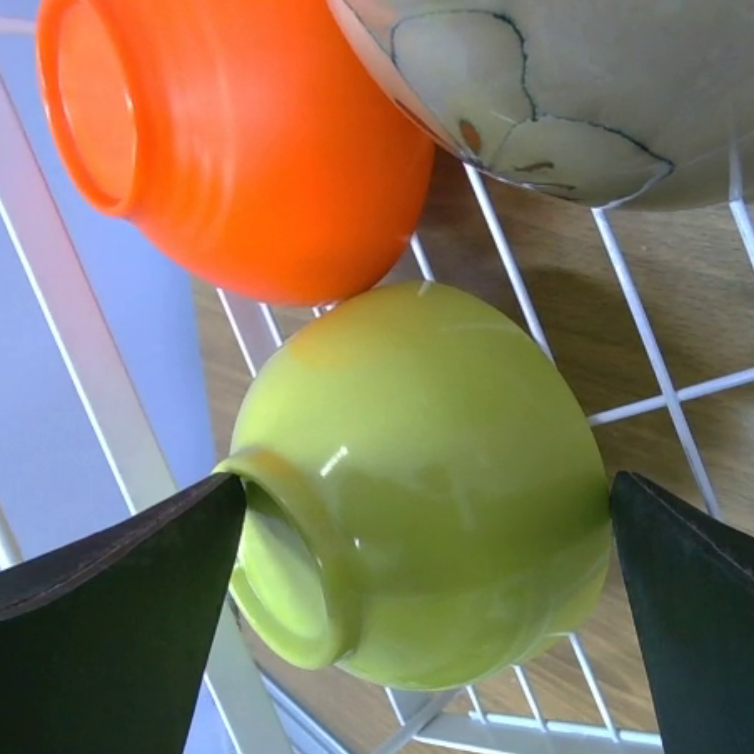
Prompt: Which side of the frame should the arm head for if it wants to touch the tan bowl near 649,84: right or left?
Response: Right

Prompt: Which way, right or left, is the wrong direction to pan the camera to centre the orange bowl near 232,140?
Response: Right

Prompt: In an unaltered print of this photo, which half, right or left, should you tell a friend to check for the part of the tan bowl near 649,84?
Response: Right

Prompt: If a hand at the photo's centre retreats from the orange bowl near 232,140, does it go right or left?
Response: Right

